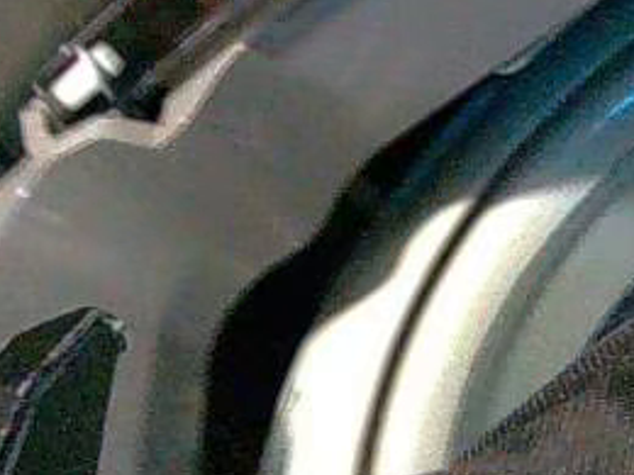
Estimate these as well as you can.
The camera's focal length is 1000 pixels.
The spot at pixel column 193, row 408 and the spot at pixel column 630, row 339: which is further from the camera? The spot at pixel column 193, row 408
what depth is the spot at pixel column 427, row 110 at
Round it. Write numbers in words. Thirty-three centimetres
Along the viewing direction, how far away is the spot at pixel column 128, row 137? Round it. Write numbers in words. Thirty-four centimetres
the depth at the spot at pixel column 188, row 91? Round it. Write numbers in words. Thirty-four centimetres
